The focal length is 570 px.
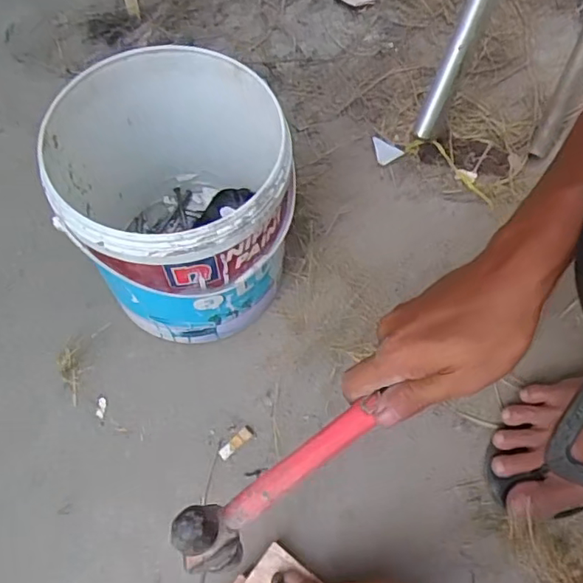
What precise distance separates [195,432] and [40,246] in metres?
0.242

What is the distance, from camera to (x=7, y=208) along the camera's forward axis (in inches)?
22.53

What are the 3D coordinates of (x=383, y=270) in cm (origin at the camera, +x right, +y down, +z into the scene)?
(9.1, -2.1, 56.4)

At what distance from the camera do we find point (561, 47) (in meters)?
0.662

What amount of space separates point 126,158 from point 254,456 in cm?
28.8

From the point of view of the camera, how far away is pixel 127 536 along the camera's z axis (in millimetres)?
475

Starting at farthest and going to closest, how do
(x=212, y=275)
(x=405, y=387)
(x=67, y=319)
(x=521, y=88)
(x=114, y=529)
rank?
(x=521, y=88)
(x=67, y=319)
(x=114, y=529)
(x=212, y=275)
(x=405, y=387)

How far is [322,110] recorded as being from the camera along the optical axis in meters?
0.632

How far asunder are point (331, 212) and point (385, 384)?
0.843 feet

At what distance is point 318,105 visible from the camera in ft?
2.080

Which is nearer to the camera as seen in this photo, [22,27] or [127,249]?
[127,249]

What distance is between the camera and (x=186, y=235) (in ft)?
1.197

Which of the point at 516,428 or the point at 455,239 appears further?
the point at 455,239

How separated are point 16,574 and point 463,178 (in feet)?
1.794

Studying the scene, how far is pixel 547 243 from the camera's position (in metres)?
0.334

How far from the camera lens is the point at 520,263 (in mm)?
341

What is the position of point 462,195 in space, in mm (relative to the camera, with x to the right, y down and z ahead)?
(178, -100, 594)

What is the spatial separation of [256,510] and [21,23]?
0.616m

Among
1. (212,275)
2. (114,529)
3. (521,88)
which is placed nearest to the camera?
(212,275)

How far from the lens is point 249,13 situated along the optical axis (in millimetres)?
687

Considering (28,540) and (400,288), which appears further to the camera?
(400,288)

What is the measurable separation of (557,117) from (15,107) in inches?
22.42

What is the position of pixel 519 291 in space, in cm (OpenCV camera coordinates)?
(13.4, 0.0, 33.6)
